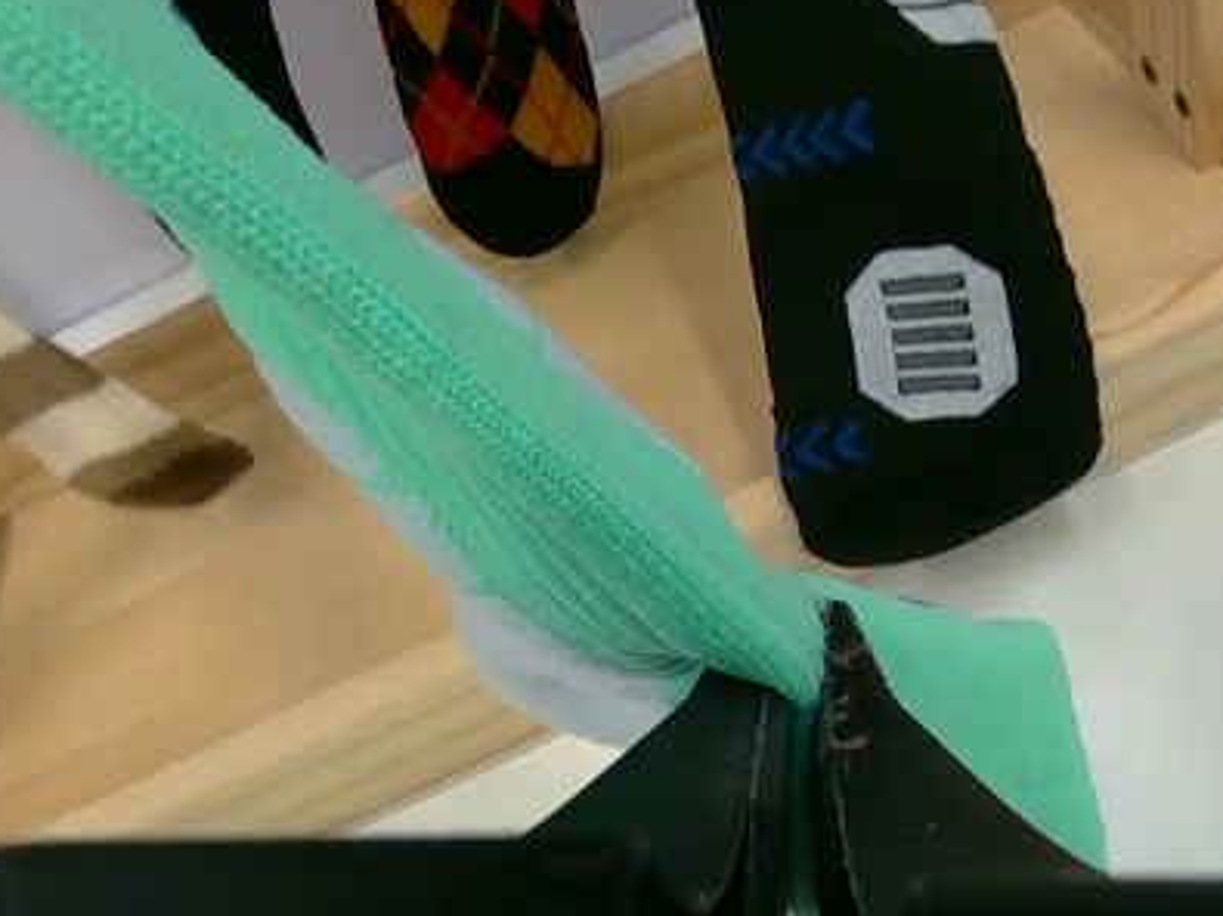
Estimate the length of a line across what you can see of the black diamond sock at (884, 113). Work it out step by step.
True size ≈ 8.2 cm
Edges: (734, 151), (1007, 82)
Size in pixels = sqrt((1007 - 734)^2 + (151 - 82)^2) = 282 px
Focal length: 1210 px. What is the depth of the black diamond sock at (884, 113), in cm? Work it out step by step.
Distance = focal length * true size / size in pixels = 1210 * 8.2 / 282 = 35.2 cm
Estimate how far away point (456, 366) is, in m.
0.095
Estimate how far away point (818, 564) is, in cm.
35.5
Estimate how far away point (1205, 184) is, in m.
0.431
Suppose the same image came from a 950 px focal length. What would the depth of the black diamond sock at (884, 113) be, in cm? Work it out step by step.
Distance = focal length * true size / size in pixels = 950 * 8.2 / 282 = 27.6 cm
